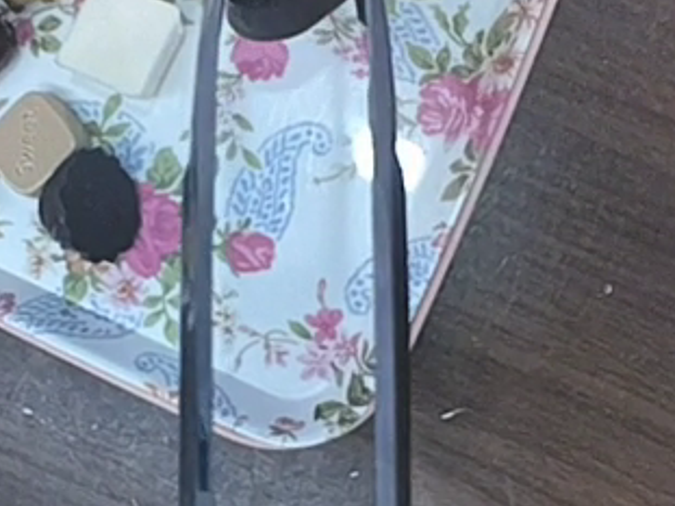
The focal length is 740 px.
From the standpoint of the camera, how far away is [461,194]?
18.2 centimetres

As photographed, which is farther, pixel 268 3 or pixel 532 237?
pixel 532 237

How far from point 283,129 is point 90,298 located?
7.2 cm

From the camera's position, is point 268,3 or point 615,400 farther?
point 615,400

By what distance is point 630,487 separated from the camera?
0.657 ft

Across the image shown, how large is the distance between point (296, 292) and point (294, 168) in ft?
0.109

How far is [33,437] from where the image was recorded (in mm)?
206

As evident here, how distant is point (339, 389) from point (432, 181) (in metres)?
0.060

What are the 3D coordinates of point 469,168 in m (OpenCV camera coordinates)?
(0.033, -0.021, 0.182)

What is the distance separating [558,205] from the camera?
7.96 inches

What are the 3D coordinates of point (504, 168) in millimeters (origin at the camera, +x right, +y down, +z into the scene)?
(47, -24, 203)

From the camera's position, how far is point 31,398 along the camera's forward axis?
20.6cm

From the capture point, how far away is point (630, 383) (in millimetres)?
201

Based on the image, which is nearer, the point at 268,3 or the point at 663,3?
the point at 268,3

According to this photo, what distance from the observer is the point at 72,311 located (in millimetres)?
197

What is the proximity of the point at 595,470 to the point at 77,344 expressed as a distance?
0.497ft

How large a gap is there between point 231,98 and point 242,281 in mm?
50

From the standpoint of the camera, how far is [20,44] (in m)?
0.200

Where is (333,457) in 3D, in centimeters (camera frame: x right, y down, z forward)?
(-0.1, 5.8, 20.3)

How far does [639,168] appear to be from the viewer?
7.93 inches

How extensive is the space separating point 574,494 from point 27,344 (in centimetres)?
16.9
